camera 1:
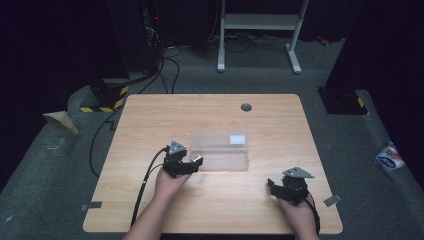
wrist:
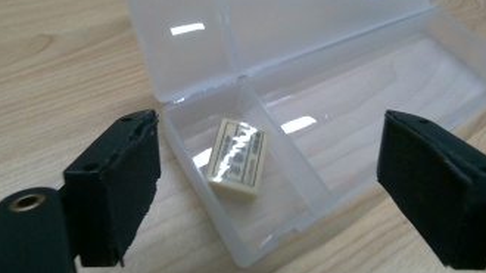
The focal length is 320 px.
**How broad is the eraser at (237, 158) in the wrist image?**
approx. 2.3 cm

